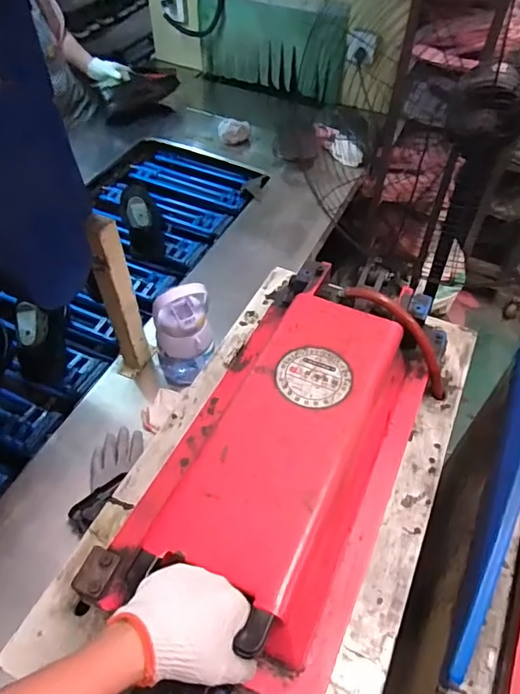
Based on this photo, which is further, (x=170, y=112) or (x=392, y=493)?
(x=170, y=112)

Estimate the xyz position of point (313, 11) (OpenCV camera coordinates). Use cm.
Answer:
(17.6, -110.3, 163.9)

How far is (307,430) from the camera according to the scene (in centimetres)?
59.9

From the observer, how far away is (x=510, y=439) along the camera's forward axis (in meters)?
0.656

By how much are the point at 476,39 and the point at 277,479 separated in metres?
1.485

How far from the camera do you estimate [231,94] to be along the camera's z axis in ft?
6.317

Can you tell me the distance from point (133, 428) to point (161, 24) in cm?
158.8

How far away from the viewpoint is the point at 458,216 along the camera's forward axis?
1.864 meters

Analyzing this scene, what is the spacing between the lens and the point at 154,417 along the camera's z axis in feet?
3.075

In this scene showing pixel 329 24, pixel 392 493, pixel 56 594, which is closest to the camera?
pixel 56 594

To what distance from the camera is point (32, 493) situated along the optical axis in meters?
0.834

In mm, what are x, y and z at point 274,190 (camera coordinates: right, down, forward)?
(41, -433, 1392)

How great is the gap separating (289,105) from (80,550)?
5.620ft

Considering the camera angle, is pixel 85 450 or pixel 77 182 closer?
pixel 77 182

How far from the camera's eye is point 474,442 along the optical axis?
91.7 cm

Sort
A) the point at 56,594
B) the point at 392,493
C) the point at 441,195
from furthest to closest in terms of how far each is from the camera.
the point at 441,195 → the point at 392,493 → the point at 56,594

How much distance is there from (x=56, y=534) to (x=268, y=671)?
0.431 m

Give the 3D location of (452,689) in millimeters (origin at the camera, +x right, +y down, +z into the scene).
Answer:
(208, 368, 537)

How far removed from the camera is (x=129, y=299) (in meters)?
0.877

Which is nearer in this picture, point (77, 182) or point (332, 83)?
point (77, 182)

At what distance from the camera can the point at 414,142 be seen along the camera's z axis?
153.9 cm

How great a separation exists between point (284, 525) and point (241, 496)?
56 millimetres

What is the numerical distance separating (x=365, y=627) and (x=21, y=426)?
70.0cm
